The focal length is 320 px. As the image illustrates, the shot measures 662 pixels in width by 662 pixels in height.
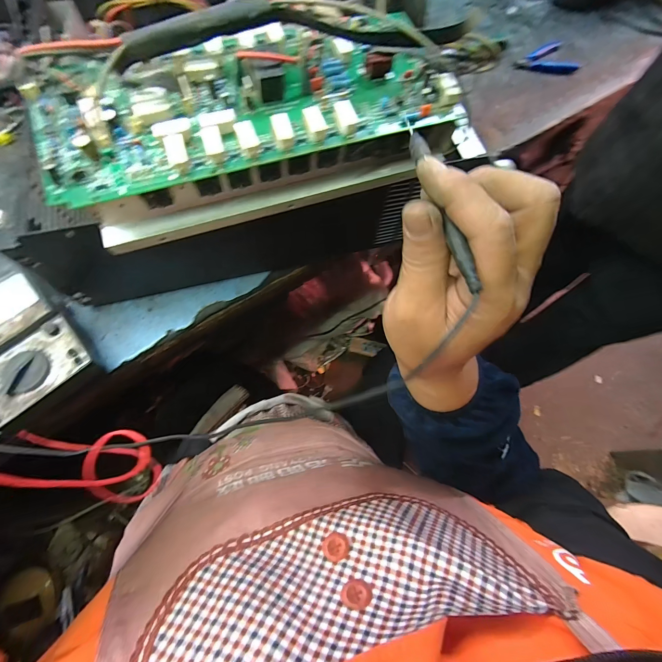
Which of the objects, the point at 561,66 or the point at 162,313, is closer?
the point at 162,313

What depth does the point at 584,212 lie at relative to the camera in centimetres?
48.1

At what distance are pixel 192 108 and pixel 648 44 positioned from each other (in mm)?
936

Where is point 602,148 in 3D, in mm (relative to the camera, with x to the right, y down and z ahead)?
(395, -266, 471)

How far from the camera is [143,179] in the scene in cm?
22.3

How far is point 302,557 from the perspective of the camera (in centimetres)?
20.0

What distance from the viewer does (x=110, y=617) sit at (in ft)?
0.588

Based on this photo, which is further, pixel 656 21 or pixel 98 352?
pixel 656 21

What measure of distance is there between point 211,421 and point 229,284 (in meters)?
0.314

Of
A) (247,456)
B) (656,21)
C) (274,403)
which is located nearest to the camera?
(247,456)

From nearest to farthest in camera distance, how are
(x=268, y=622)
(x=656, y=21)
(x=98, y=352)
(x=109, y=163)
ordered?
(x=268, y=622) → (x=109, y=163) → (x=98, y=352) → (x=656, y=21)

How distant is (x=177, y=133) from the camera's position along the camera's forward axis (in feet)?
0.722

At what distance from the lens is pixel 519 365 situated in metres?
0.920

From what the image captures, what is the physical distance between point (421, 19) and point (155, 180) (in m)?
0.290

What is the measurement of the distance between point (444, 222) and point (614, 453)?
154.2cm

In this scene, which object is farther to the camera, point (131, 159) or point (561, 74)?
point (561, 74)

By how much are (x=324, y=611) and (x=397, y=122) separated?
1.064ft

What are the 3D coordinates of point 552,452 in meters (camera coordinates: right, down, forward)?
(0.807, 0.444, 1.179)

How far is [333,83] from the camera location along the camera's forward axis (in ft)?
0.838

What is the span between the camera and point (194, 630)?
161mm

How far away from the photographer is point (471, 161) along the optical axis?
1.132 feet

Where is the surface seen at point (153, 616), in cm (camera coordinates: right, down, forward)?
(-9.5, 15.3, 17.4)

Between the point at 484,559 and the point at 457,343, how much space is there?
0.457ft
